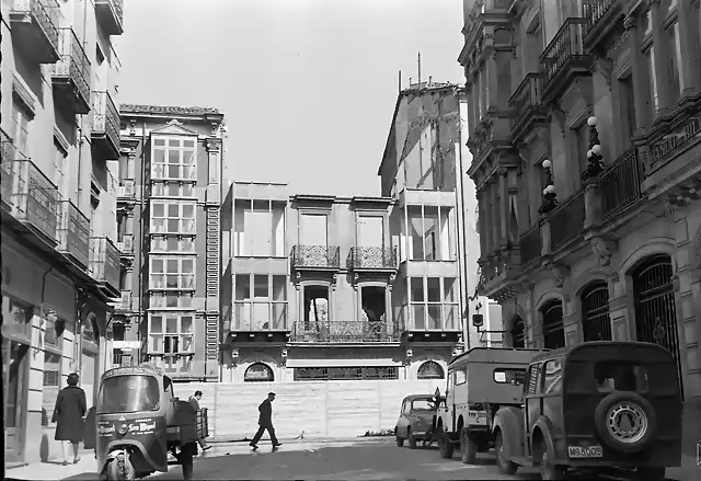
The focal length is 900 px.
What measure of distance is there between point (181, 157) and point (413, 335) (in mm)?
14154

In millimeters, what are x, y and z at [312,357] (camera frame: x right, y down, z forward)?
(-1808, 5606, 42812)

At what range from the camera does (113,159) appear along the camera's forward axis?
20.9 m

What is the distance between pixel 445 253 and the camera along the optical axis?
1780 inches

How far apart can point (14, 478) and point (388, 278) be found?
39030 mm

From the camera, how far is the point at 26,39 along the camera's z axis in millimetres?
7734

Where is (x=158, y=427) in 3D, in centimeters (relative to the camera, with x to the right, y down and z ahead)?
(-250, 243, 1163)

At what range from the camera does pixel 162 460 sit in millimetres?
11398

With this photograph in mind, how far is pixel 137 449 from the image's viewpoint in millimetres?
11031

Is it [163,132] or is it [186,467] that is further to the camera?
[163,132]

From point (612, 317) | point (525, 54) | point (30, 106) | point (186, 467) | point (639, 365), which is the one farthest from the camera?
point (525, 54)

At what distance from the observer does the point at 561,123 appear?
2128 centimetres

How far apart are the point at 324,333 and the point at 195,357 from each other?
6193mm

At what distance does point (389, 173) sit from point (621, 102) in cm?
3440

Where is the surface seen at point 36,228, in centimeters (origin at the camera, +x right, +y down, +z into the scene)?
(-234, -9, 668)

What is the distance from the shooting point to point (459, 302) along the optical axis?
44.3 meters

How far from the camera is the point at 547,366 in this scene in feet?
38.2

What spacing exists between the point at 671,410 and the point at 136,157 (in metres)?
37.5

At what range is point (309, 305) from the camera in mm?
45094

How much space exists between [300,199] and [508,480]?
36112 millimetres

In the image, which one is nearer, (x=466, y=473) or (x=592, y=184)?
(x=466, y=473)

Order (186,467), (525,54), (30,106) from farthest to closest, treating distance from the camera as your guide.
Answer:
(525,54) > (186,467) > (30,106)

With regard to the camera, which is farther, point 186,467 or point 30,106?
point 186,467
